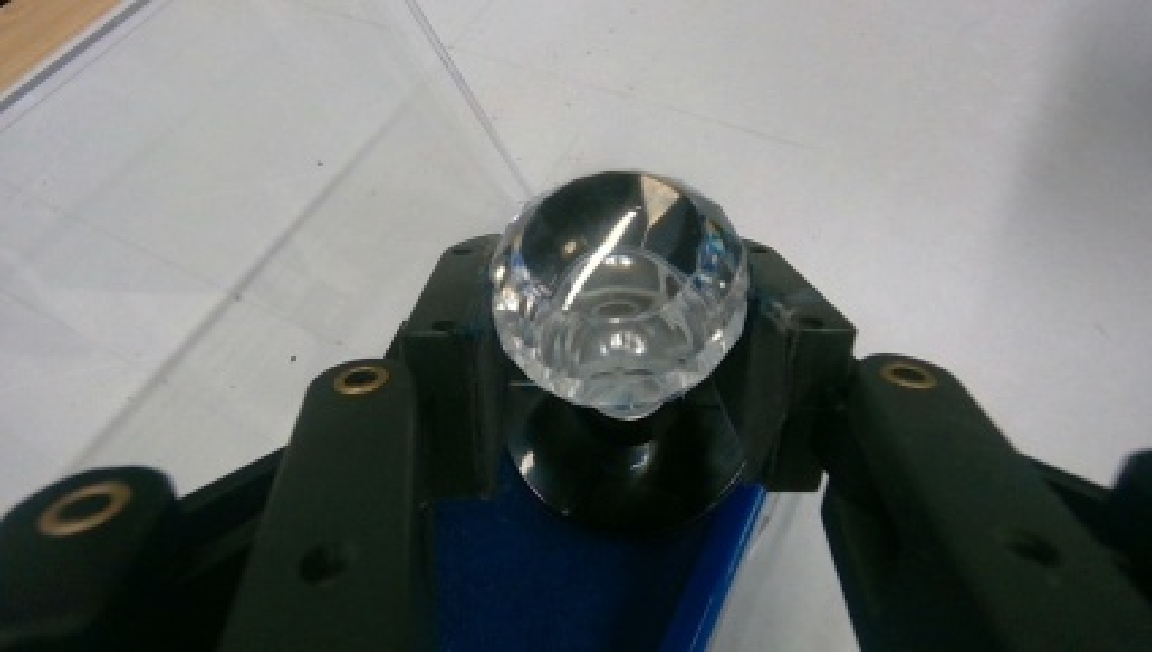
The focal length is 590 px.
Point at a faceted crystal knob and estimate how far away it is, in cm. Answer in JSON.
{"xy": [618, 270], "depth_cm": 8.8}
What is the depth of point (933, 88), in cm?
19.2
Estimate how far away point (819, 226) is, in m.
0.17
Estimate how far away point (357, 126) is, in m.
0.20
